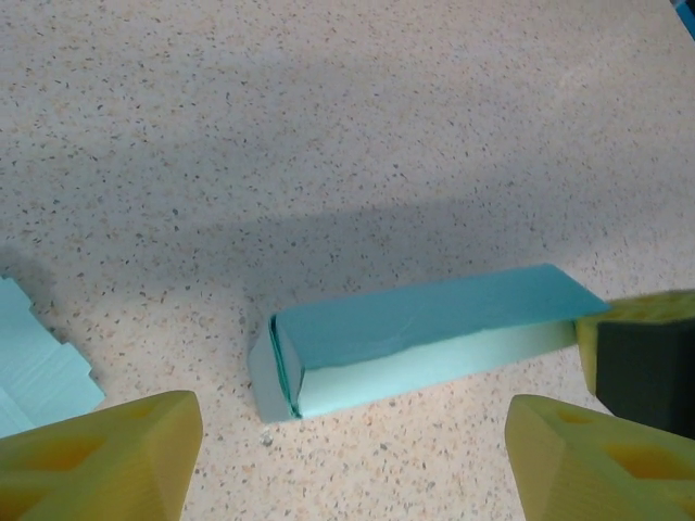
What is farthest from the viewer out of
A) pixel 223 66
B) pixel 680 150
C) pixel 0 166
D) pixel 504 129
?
pixel 680 150

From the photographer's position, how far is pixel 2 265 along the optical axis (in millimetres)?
236

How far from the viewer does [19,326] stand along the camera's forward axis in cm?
21.6

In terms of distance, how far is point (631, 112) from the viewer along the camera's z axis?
460mm

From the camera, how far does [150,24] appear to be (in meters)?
0.318

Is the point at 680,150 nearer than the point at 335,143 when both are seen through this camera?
No

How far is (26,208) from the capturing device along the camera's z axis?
0.818 feet

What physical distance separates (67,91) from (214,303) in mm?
176

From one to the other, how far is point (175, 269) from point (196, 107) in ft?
0.406

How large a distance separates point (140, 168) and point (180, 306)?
98 millimetres

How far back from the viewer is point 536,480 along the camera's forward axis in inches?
3.14

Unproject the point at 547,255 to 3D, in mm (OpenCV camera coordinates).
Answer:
(169, -4, 354)

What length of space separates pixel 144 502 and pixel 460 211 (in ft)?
1.019

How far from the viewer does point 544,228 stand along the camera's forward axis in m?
0.364

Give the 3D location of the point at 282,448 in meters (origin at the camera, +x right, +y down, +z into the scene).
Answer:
(-0.038, 0.110, 0.246)

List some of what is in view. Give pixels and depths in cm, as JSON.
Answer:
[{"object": "paper box", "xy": [424, 326], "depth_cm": 17.1}, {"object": "worktop", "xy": [326, 130], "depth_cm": 33.2}]

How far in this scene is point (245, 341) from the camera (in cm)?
26.1

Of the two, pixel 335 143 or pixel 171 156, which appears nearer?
pixel 171 156
